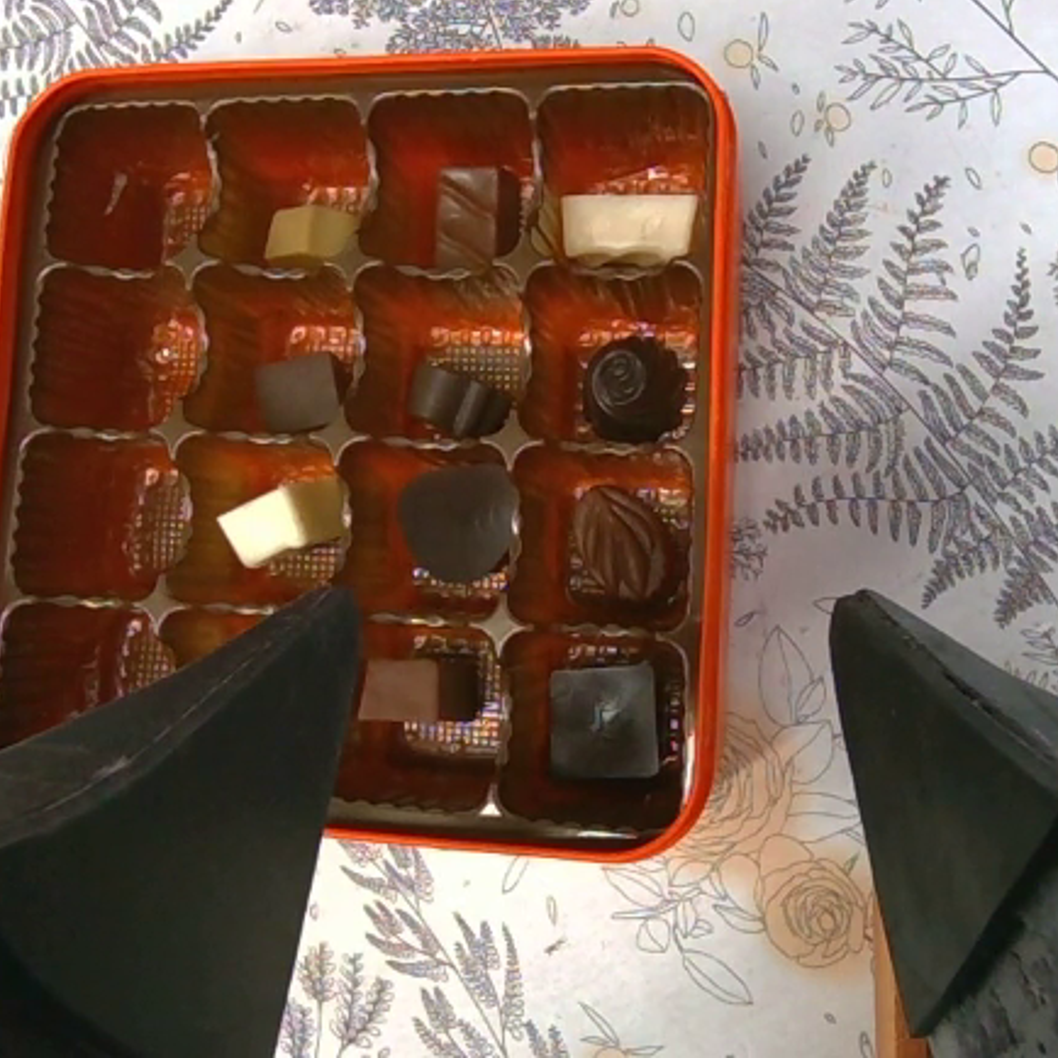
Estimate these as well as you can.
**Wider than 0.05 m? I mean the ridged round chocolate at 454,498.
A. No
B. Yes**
A.

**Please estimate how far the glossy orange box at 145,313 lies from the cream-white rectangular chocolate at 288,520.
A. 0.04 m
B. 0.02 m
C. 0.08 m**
C.

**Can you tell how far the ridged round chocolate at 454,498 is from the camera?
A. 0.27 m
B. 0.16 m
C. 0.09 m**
A.

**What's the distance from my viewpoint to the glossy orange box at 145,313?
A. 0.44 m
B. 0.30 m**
B.

